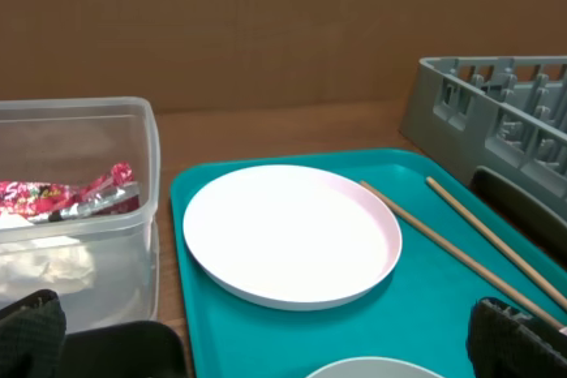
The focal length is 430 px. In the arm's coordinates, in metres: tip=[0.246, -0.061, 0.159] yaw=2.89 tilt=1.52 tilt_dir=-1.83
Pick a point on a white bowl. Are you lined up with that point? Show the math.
White bowl: at (364, 377)
Spot straight below the gripper: below the image
Offset right in the image ≈ 0.062 m
Offset up in the image ≈ 0.074 m
Image right, in the arm's axes = (cos(yaw), sin(yaw)) = (cos(2.89), sin(2.89)) = (-0.969, 0.249)
Image up, in the arm's axes = (-sin(yaw), cos(yaw)) = (-0.249, -0.969)
Move = offset right * image right + offset up * image up = 0.062 * (-0.969, 0.249) + 0.074 * (-0.249, -0.969) = (-0.079, -0.056) m
Target = tip + move = (0.246, -0.061) + (-0.079, -0.056) = (0.167, -0.117) m
Distance to move = sqrt((-0.079)^2 + (-0.056)^2) = 0.097 m
Lined up (within 0.02 m)? 0.097 >= 0.02, so no
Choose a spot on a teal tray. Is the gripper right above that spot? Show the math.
Teal tray: at (260, 346)
Spot straight below the gripper: below the image
Offset right in the image ≈ 0.007 m
Offset up in the image ≈ 0.121 m
Image right, in the arm's axes = (cos(yaw), sin(yaw)) = (cos(2.89), sin(2.89)) = (-0.969, 0.249)
Image up, in the arm's axes = (-sin(yaw), cos(yaw)) = (-0.249, -0.969)
Move = offset right * image right + offset up * image up = 0.007 * (-0.969, 0.249) + 0.121 * (-0.249, -0.969) = (-0.037, -0.116) m
Target = tip + move = (0.246, -0.061) + (-0.037, -0.116) = (0.209, -0.177) m
Distance to move = sqrt((-0.037)^2 + (-0.116)^2) = 0.122 m
Lined up (within 0.02 m)? 0.122 >= 0.02, so no
